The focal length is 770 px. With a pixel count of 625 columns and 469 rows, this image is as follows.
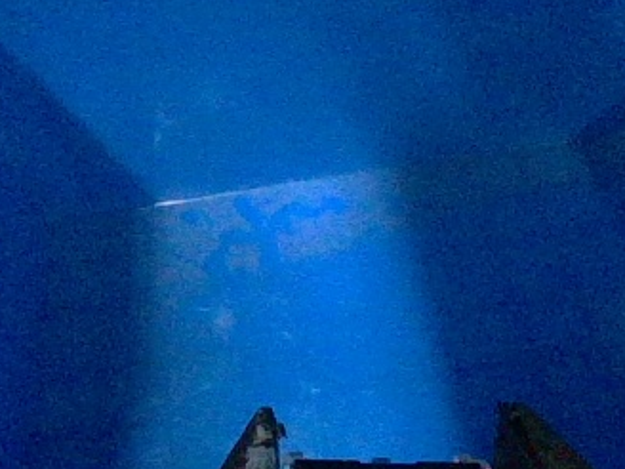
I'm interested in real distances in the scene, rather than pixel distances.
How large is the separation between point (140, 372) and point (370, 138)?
0.154 metres

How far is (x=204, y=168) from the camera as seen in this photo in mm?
378

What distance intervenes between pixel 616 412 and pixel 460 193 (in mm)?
128

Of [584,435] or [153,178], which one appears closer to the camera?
[584,435]

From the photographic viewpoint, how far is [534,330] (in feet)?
1.073

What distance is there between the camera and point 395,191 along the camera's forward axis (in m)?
0.381

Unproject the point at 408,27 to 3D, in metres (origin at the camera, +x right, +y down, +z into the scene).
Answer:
(0.040, -0.088, 0.328)

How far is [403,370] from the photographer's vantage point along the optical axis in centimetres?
32.1

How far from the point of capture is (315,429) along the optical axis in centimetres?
30.8

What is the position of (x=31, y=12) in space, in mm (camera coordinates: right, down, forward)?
(-110, -87, 304)

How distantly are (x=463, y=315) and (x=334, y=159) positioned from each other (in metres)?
0.103

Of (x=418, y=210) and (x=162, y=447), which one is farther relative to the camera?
(x=418, y=210)

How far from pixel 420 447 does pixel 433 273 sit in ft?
0.275

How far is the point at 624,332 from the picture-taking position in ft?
1.060

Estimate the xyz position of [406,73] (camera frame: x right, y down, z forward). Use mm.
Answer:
(42, -73, 347)

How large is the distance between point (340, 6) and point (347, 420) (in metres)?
0.169

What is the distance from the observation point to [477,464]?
0.094m

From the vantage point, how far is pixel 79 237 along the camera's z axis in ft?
1.241

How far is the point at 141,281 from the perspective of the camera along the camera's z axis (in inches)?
14.19

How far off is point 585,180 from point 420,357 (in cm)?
12.9
